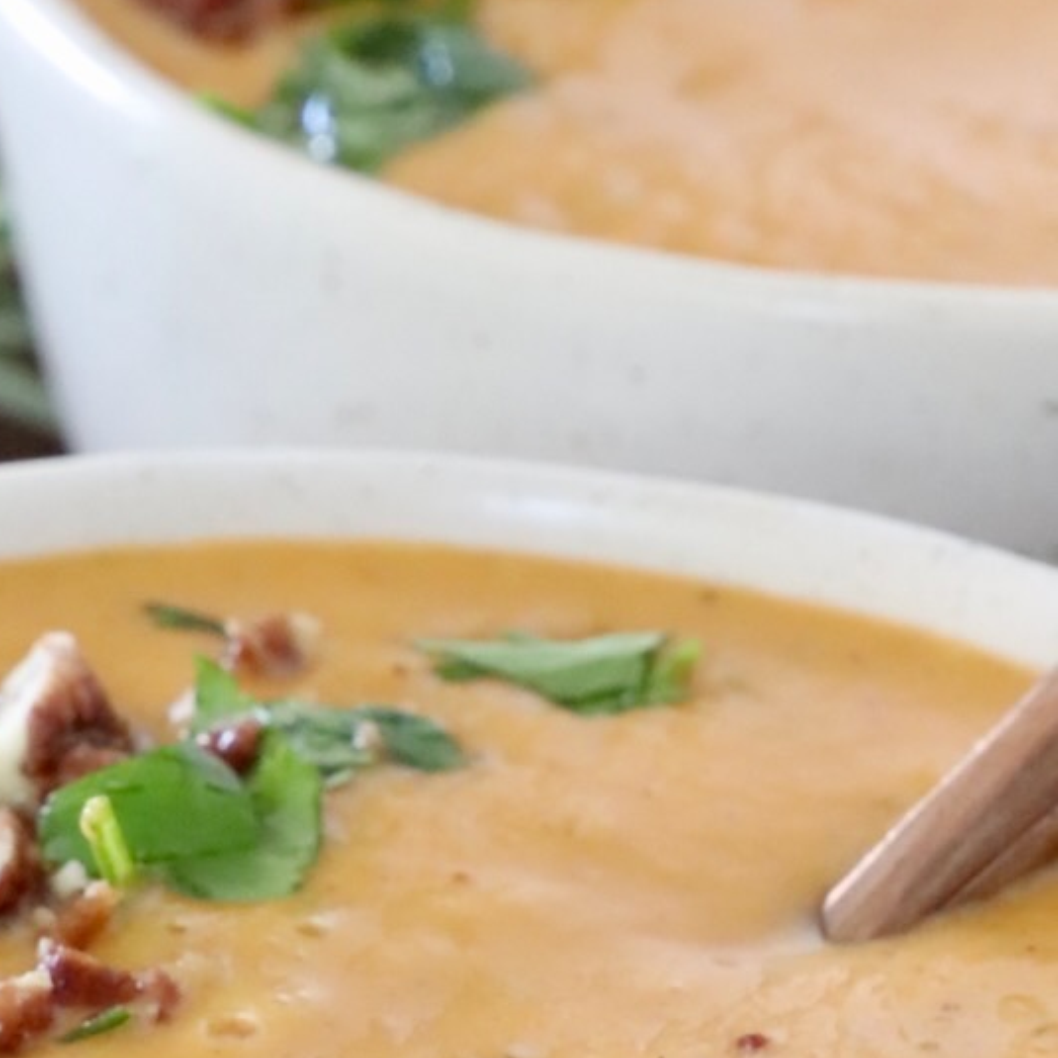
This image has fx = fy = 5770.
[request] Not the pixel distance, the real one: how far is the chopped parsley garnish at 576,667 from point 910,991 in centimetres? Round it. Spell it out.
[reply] five centimetres
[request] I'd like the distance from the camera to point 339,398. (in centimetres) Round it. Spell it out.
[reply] forty-seven centimetres
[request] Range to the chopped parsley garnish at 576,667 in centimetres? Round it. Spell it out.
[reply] forty-one centimetres
